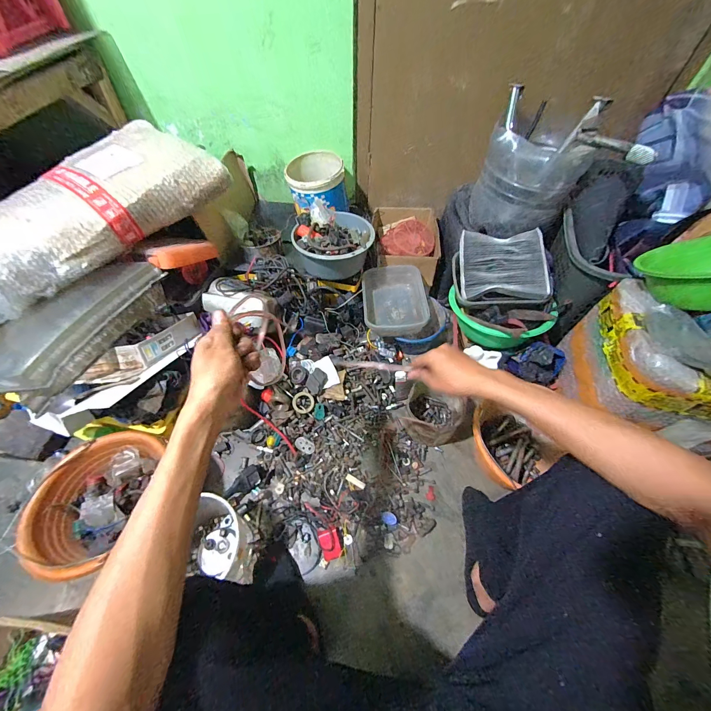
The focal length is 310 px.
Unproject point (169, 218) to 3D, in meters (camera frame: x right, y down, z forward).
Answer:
(-0.442, -0.325, 0.736)

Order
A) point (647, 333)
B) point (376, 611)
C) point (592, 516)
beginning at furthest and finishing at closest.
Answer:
1. point (376, 611)
2. point (647, 333)
3. point (592, 516)

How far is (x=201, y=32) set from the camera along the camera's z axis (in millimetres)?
804

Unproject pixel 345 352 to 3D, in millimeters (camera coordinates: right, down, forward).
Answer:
(-28, -8, 909)

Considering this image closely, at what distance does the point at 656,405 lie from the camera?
0.589 m

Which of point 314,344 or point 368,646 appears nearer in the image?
point 368,646

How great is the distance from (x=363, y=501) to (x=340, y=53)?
1.138 metres

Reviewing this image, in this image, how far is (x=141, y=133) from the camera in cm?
78.1

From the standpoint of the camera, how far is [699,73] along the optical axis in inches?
29.04

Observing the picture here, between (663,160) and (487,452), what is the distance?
80.7cm

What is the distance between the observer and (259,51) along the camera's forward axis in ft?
2.683

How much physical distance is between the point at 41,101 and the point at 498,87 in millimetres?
1136

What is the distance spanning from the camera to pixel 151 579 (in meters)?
0.243

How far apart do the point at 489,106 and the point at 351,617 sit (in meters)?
1.313

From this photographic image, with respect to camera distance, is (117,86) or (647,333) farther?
(117,86)

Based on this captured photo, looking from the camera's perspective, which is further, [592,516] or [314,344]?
[314,344]

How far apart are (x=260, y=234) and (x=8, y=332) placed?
654 millimetres

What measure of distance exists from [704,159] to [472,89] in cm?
56.1

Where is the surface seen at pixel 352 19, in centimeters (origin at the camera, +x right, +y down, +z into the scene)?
(-0.7, -82.2, 75.7)

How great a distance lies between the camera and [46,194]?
63.6 centimetres

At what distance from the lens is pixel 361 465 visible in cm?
78.5

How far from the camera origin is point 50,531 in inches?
23.68

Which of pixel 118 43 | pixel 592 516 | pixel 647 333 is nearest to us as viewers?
pixel 592 516
